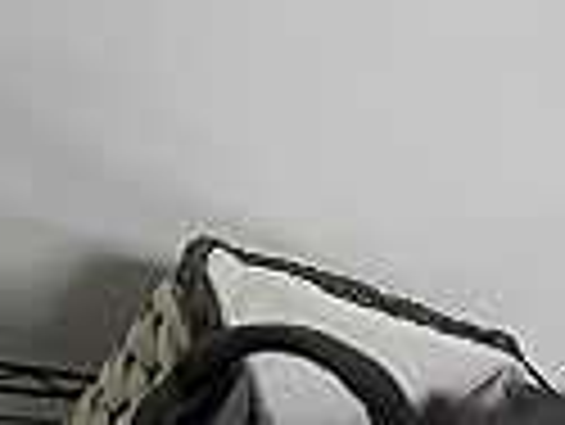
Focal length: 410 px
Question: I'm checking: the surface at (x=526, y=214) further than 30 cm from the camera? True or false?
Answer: True.

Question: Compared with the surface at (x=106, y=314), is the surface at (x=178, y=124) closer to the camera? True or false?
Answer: True.

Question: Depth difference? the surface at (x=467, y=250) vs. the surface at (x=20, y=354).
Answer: 13.7 cm.

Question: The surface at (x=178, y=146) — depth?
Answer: 31.3 cm.

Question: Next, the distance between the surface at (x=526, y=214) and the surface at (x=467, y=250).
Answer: 8.9 cm.

